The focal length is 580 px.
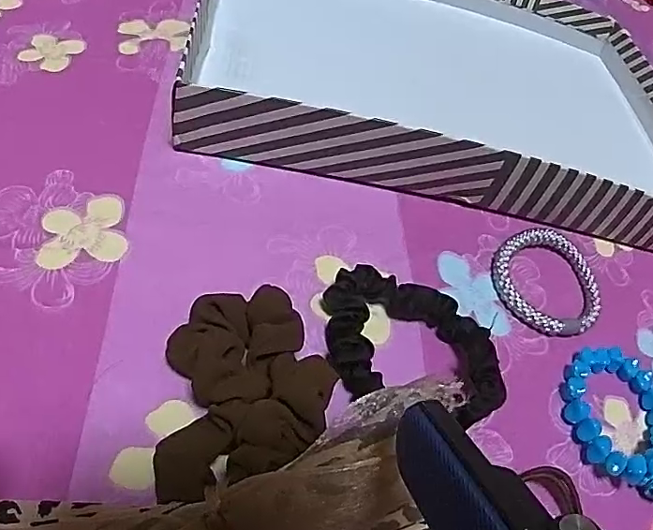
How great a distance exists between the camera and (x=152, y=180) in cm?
23.5

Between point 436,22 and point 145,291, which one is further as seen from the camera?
point 436,22

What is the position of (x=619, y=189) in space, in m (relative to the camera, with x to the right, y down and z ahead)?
(0.148, -0.034, 0.259)

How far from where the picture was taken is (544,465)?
20.1 centimetres

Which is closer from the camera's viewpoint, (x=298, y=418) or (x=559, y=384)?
(x=298, y=418)

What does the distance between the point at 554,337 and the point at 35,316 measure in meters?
0.211

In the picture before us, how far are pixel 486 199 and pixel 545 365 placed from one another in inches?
3.26

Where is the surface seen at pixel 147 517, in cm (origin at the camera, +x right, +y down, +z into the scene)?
(-4.1, 6.4, 12.9)

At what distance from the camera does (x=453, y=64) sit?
1.174 feet

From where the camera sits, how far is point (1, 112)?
23.9 cm

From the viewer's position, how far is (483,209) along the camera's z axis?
27.7cm

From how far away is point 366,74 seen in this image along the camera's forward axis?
32.2 cm

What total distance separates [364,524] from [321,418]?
0.033 m

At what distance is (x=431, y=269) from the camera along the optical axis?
244mm

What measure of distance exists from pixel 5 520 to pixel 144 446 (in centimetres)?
5.0

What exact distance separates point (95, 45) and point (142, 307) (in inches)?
6.99

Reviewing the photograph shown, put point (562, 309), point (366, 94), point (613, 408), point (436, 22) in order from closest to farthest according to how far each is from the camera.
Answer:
point (613, 408) < point (562, 309) < point (366, 94) < point (436, 22)

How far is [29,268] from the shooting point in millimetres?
193

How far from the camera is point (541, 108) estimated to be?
1.161ft

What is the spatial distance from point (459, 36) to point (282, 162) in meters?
0.213

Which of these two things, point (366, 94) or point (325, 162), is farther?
point (366, 94)

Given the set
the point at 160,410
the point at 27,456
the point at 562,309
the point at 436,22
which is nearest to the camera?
the point at 27,456

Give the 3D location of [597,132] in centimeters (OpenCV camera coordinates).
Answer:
(19.1, -8.5, 35.9)
